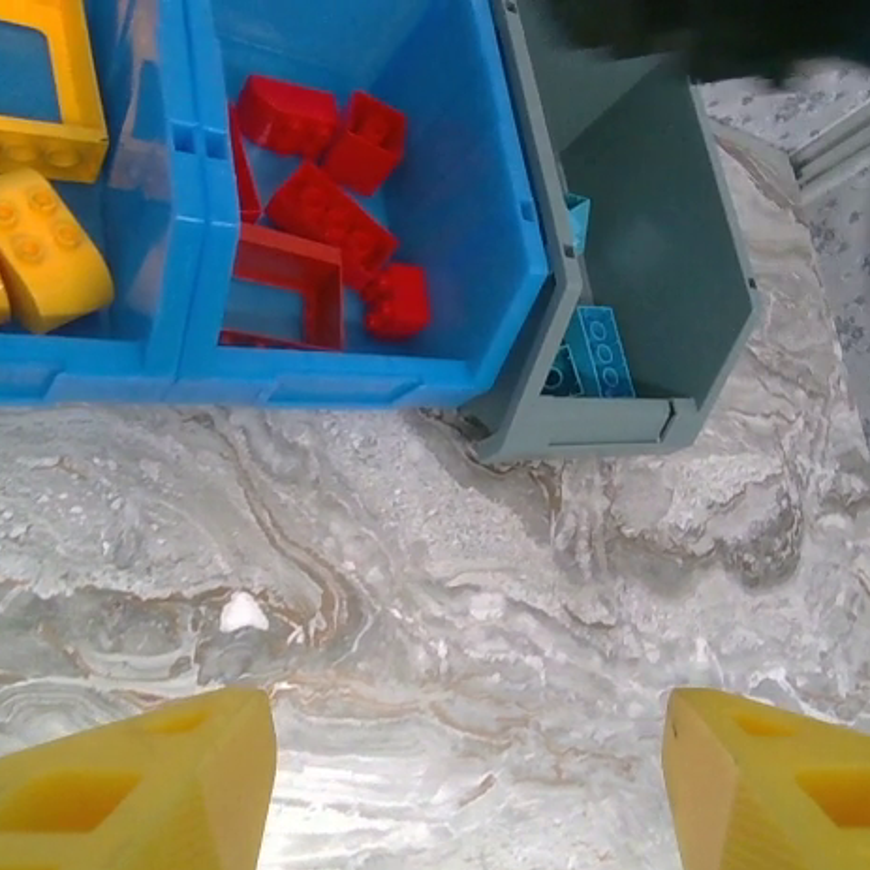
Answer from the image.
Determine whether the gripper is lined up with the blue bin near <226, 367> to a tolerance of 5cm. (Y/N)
N.
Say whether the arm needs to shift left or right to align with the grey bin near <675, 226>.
right
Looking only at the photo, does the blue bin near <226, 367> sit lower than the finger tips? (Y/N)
N.
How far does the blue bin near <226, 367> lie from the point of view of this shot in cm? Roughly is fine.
30
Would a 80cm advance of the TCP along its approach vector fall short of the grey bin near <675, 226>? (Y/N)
N.
